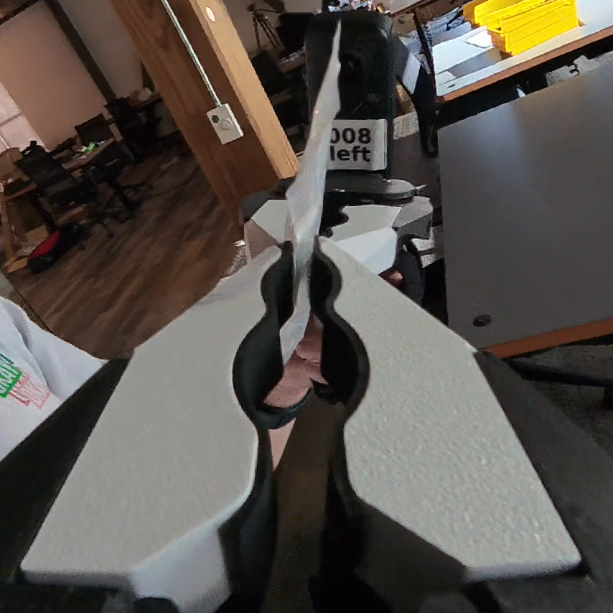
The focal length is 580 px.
Is the point at <488, 39> less than 6 m away from where the picture was taken?
a) Yes
b) No
a)
Need depth of the point at <211, 136> from the camera.
a) 3.15 m
b) 4.69 m
c) 2.11 m
c)
How far would I have to move to get from the point at <211, 136> to the point at <583, 423> in a straight line?
a) 1.57 m
b) 1.01 m
a)
